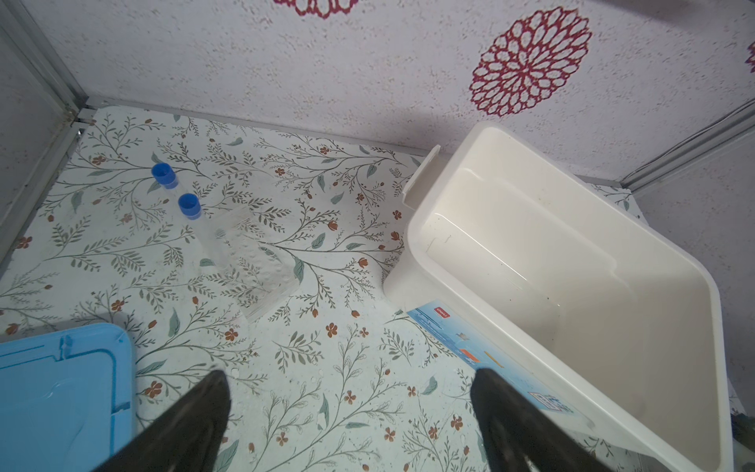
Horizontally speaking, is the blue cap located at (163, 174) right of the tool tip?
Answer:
no
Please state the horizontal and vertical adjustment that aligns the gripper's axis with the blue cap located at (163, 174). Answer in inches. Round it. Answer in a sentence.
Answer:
The alignment correction needed for the blue cap located at (163, 174) in the tool frame is 6 inches to the left and 1 inch up.
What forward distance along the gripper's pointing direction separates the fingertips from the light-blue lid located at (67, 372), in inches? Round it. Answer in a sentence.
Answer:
Along the tool axis, the light-blue lid located at (67, 372) sits beyond the tool tip by 5 inches.
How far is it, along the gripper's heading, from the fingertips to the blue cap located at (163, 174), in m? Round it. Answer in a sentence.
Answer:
Along where the gripper points, the separation between its tips and the blue cap located at (163, 174) is 0.17 metres.
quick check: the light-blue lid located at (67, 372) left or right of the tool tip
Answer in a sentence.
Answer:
Horizontally, the light-blue lid located at (67, 372) is offset from the gripper to the left.
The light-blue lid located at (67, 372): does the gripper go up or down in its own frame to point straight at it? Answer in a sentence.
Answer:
In the gripper's frame, the vertical direction toward the light-blue lid located at (67, 372) is down.
